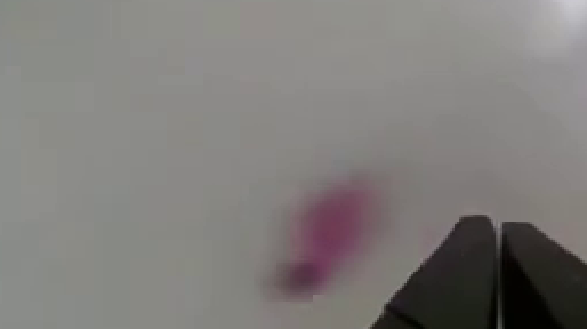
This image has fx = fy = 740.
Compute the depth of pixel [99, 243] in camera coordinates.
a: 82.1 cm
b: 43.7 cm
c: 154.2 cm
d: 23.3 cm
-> d: 23.3 cm
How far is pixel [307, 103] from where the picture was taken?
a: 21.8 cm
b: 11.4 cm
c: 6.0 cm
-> a: 21.8 cm
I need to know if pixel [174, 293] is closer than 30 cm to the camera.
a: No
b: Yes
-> b: Yes
